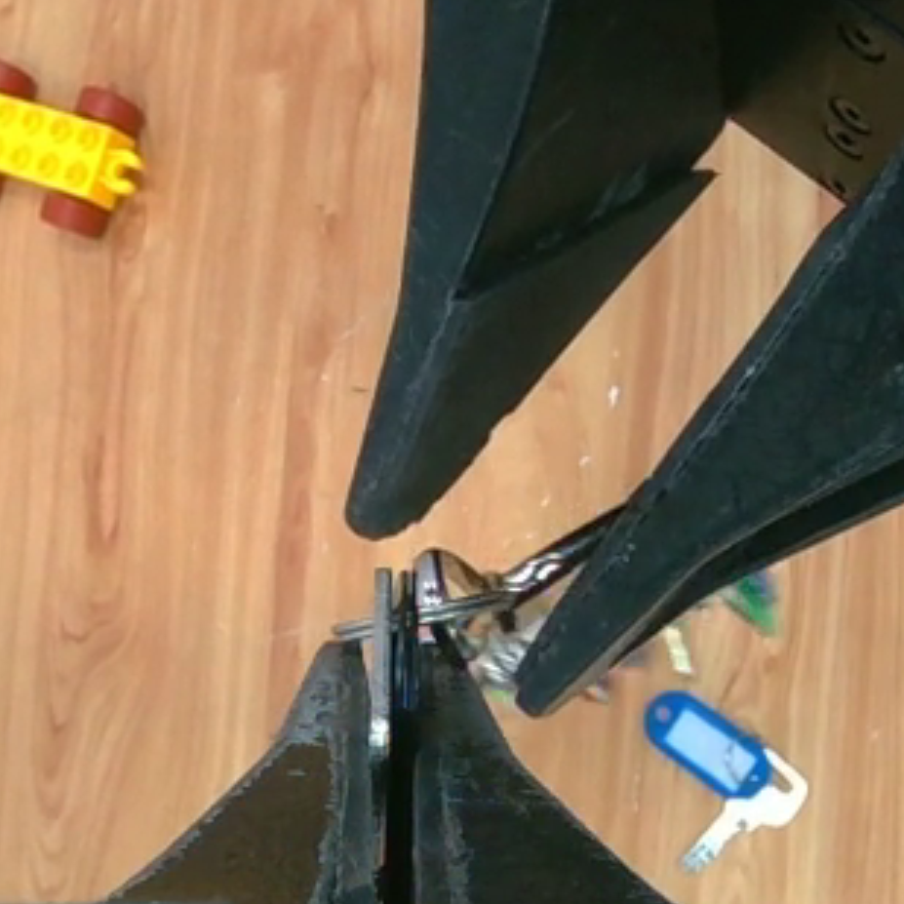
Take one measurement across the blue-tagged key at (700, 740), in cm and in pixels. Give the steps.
Real size ≈ 4.8 cm
Endpoints: (648, 706), (765, 784)
Size in pixels = √((765 - 648)² + (784 - 706)²) = 141 px
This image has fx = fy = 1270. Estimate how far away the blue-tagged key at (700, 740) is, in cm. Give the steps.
Distance = focal length × real size / size in pixels = 1270 × 4.8 / 141 = 43.2 cm
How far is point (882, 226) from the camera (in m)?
0.10
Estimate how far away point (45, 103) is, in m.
0.58
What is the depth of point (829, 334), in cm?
11.4
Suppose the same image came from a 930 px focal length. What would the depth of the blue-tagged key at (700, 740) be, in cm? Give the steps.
Distance = focal length × real size / size in pixels = 930 × 4.8 / 141 = 31.7 cm
